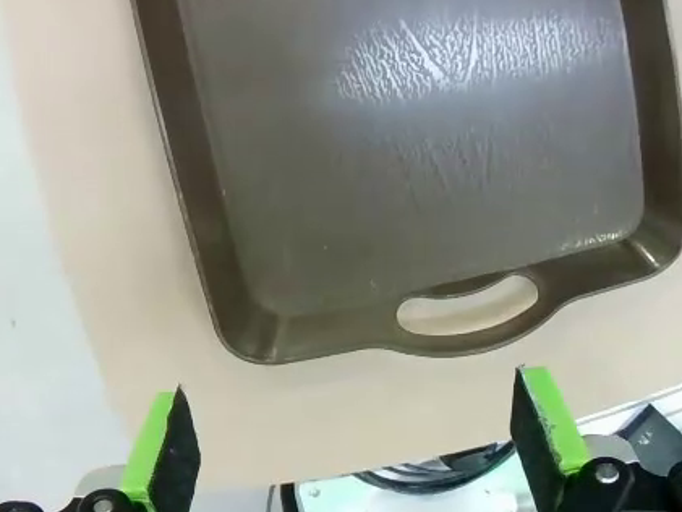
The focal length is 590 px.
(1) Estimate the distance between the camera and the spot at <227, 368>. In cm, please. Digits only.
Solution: 36.1
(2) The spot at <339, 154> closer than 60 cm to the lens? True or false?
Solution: true
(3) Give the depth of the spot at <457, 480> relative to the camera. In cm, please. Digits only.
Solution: 52.8
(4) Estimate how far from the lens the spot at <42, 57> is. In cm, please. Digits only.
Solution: 29.6
